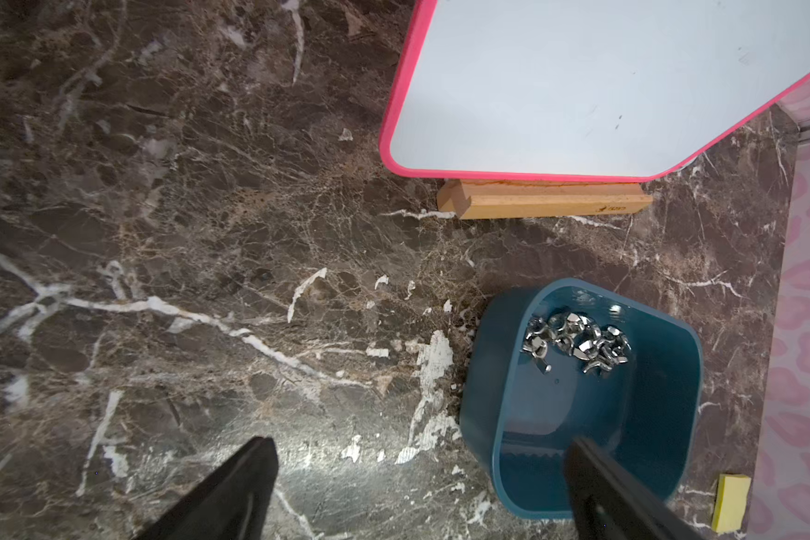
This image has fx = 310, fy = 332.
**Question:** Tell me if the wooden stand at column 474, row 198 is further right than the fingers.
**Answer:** yep

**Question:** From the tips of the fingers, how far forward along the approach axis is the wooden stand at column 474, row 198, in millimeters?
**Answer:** 135 mm in the pointing direction.

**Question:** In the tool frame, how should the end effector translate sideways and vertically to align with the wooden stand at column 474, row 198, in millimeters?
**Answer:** You'd move 35 mm right and 41 mm up.

